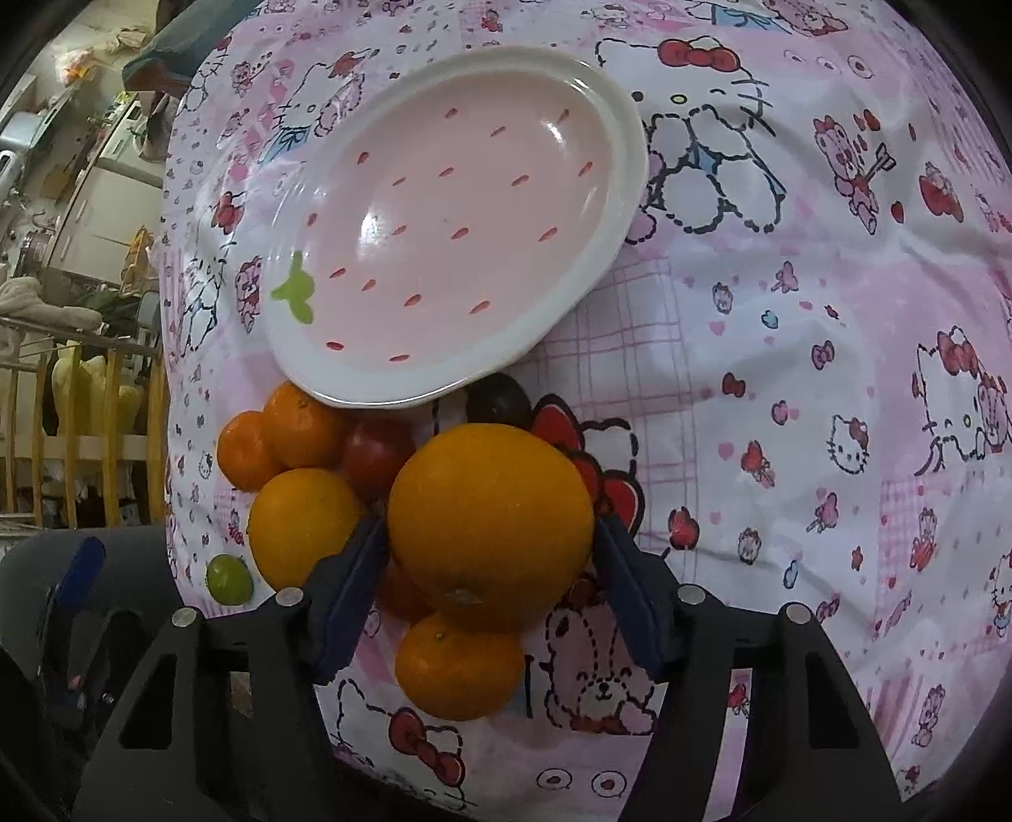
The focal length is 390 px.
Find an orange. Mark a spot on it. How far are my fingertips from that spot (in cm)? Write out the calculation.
Where the fingertips would meet: at (493, 528), depth ~ 12.9 cm
Orange: at (490, 515), depth ~ 9.5 cm
Forward = object depth - fingertip depth = 9.5 - 12.9 = -3.4 cm
Right of the fingertips ~ -0.1 cm
Down from the fingertips ~ -1.3 cm
Total distance = sqrt(forward**2 + right**2 + down**2) = sqrt((-3.4)**2 + (-0.1)**2 + (-1.3)**2) = 3.6 cm
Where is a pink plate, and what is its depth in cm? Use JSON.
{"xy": [472, 198], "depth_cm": 15.9}
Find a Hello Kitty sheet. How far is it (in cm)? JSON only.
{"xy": [782, 380], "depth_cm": 9.5}
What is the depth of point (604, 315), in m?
0.124
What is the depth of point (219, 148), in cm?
24.2
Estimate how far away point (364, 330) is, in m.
0.168
